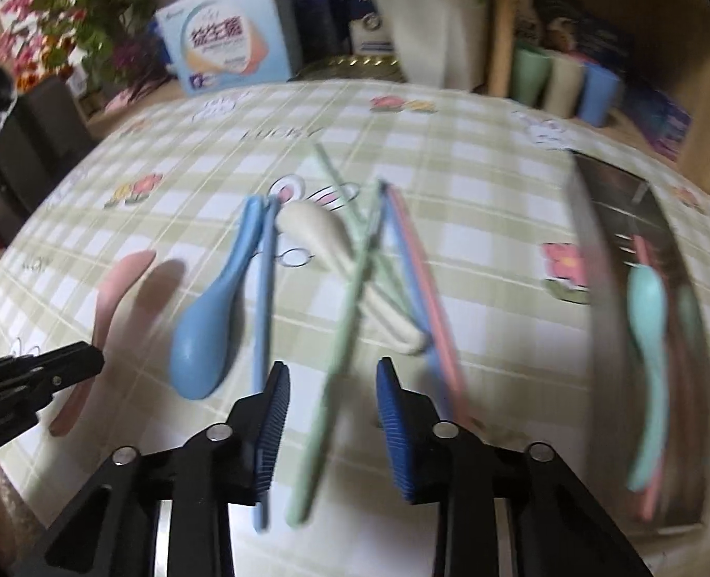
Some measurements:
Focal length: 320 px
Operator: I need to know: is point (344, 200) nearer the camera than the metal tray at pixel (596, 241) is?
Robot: No.
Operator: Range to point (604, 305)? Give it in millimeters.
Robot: 144 mm.
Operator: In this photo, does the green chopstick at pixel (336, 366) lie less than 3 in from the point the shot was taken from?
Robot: No.
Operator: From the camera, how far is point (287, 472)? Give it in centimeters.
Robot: 13.2 cm.
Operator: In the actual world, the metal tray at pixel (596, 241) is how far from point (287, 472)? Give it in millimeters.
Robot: 222 mm.
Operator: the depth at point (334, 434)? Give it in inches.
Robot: 5.6 in.
